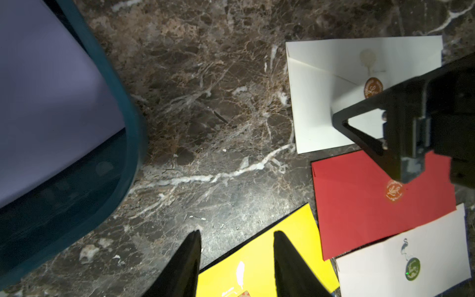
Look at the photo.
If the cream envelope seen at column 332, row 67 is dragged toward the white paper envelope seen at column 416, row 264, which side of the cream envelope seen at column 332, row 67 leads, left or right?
right
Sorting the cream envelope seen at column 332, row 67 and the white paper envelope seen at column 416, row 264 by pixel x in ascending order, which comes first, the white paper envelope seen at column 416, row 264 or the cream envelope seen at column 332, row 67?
the cream envelope
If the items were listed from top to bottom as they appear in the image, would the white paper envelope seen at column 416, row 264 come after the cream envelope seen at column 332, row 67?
yes
